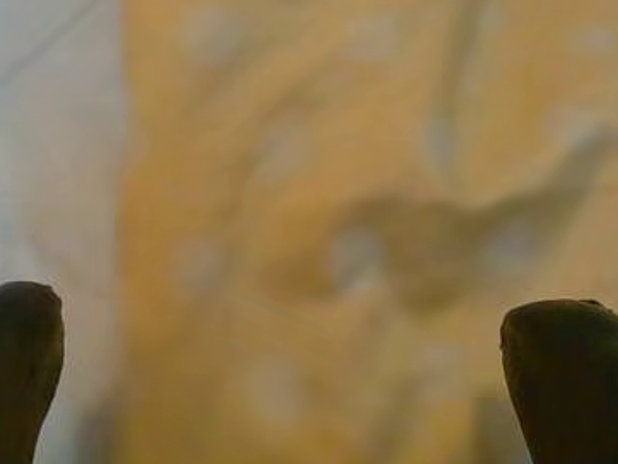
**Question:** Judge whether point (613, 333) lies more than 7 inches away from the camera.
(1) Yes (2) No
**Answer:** (2) No

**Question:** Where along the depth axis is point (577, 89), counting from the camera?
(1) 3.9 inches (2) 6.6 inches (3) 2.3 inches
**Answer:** (2) 6.6 inches

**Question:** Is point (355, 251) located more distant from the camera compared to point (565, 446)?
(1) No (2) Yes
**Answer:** (2) Yes

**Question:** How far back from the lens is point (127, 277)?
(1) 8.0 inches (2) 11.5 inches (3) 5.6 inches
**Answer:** (3) 5.6 inches

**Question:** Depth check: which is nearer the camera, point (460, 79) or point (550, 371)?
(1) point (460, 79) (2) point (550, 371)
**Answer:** (2) point (550, 371)

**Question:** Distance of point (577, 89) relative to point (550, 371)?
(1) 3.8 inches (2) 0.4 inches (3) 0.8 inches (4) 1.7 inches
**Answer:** (1) 3.8 inches

